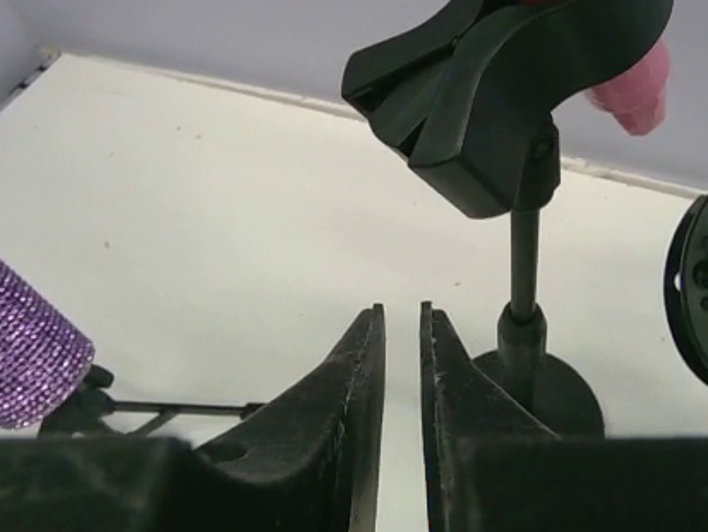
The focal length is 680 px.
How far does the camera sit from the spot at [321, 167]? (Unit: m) 0.608m
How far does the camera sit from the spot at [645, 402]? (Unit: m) 0.432m
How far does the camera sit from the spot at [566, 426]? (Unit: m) 0.416m
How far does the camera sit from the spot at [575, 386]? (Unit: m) 0.432m
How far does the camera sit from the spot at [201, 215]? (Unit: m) 0.598m
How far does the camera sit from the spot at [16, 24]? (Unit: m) 0.776m
